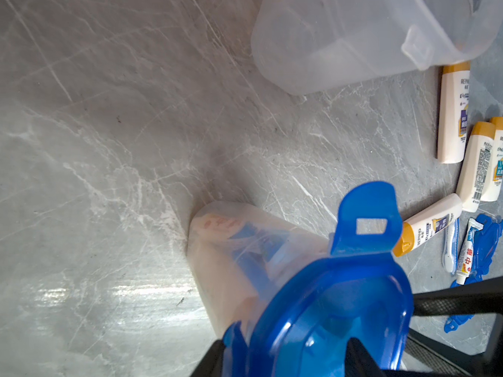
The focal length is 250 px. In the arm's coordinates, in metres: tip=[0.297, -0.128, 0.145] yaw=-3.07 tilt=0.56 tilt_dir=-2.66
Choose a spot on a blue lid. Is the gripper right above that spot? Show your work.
Blue lid: pixel (346, 297)
Going straight down, the gripper lands at: (288, 352)
Offset right in the image: about 0.018 m
Offset up in the image: about 0.023 m
Image right, in the arm's axes = (cos(yaw), sin(yaw)) = (cos(-3.07), sin(-3.07)) = (-0.997, -0.072)
Image up, in the arm's axes = (-sin(yaw), cos(yaw)) = (0.072, -0.997)
Move = offset right * image right + offset up * image up = 0.018 * (-0.997, -0.072) + 0.023 * (0.072, -0.997) = (-0.016, -0.024) m
New position = tip + move = (0.297, -0.128) + (-0.016, -0.024) = (0.281, -0.152) m
Distance to move = sqrt((-0.016)^2 + (-0.024)^2) = 0.029 m
Lined up (within 0.02 m)? 0.029 >= 0.02, so no
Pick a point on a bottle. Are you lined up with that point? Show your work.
Bottle: pixel (456, 73)
Going straight down, the gripper lands at: (288, 352)
Offset right in the image: about 0.290 m
Offset up in the image: about 0.143 m
Image right, in the arm's axes = (cos(yaw), sin(yaw)) = (cos(-3.07), sin(-3.07)) = (-0.997, -0.072)
Image up, in the arm's axes = (-sin(yaw), cos(yaw)) = (0.072, -0.997)
Move = offset right * image right + offset up * image up = 0.290 * (-0.997, -0.072) + 0.143 * (0.072, -0.997) = (-0.279, -0.163) m
New position = tip + move = (0.297, -0.128) + (-0.279, -0.163) = (0.018, -0.291) m
Distance to move = sqrt((-0.279)^2 + (-0.163)^2) = 0.323 m
Lined up (within 0.02 m)? 0.323 >= 0.02, so no
